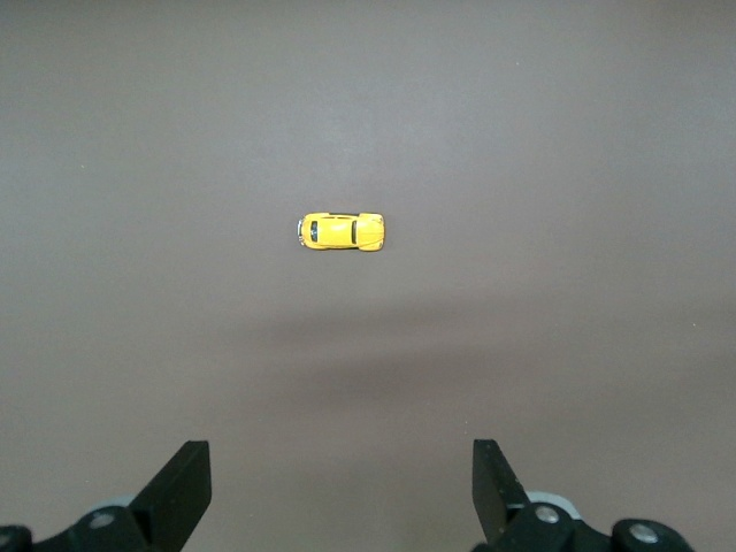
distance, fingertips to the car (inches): 16.2
